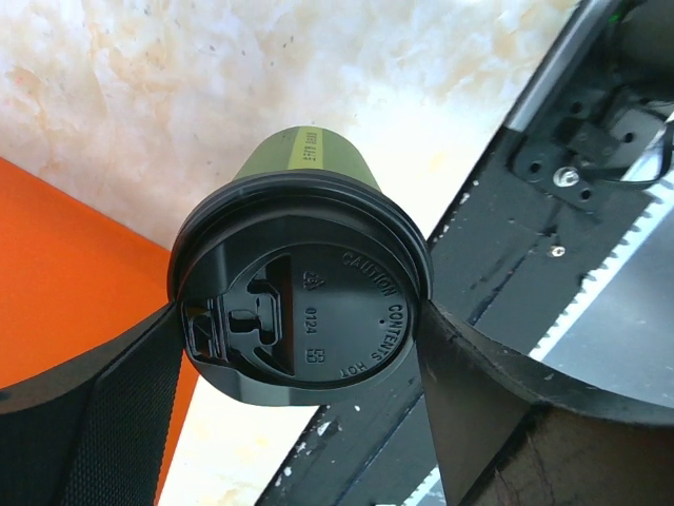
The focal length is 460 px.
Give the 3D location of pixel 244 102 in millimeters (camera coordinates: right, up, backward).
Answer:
(-58, 93, -279)

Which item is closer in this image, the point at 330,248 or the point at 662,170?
the point at 330,248

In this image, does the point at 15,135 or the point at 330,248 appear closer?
the point at 330,248

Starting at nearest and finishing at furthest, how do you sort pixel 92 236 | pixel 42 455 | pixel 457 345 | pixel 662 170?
pixel 42 455, pixel 457 345, pixel 92 236, pixel 662 170

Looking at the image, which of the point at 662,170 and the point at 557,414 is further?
the point at 662,170

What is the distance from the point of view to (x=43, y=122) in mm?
274

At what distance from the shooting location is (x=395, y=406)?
0.383 metres

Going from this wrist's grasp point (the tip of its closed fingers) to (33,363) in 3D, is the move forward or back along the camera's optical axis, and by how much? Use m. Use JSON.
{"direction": "forward", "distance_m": 0.031}

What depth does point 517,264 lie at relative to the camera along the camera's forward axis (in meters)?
0.333

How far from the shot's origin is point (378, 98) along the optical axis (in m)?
0.284

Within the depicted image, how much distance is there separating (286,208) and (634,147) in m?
0.266

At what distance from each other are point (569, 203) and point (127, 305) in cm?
28.4

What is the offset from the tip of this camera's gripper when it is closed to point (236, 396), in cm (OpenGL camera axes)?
(-2.2, -2.9, -0.1)

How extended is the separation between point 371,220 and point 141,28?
0.214 meters

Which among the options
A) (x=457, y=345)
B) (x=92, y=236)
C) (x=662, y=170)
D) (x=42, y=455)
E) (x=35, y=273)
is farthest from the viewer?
(x=662, y=170)

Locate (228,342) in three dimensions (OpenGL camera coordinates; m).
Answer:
(-0.034, -0.028, -0.140)

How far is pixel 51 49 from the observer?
0.258 meters

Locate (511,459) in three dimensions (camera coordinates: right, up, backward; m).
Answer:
(0.031, -0.036, -0.083)

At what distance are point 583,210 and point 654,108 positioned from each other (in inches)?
2.76

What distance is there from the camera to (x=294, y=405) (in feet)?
0.502

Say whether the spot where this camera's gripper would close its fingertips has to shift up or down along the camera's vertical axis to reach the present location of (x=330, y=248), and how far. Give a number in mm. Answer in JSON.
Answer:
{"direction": "up", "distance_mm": 21}

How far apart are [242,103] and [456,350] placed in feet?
0.730

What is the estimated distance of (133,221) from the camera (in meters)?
0.304

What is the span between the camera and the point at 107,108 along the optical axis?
0.274 m

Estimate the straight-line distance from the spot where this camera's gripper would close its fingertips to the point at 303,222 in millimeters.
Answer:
36

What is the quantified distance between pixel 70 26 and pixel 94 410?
265 mm

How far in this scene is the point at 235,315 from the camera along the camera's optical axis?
137 mm
